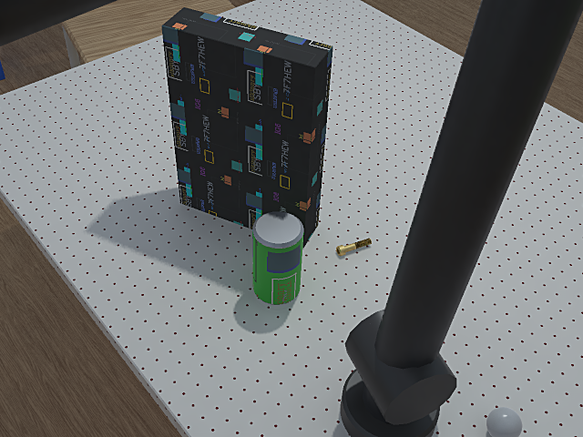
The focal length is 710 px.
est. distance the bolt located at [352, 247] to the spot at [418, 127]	33.5 centimeters.
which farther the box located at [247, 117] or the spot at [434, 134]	The spot at [434, 134].
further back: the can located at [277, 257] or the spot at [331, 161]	The spot at [331, 161].
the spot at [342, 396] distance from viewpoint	84.6 centimeters.
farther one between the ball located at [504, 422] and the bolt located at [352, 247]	The bolt.
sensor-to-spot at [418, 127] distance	127.4 centimeters.
